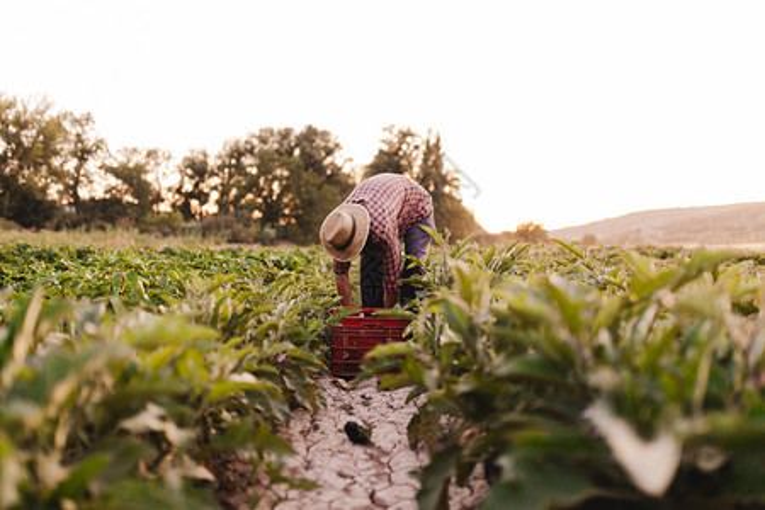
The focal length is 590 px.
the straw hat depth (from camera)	328 cm
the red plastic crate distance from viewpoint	327 cm
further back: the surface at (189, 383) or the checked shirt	the checked shirt
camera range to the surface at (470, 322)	184 cm
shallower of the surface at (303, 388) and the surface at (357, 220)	the surface at (303, 388)
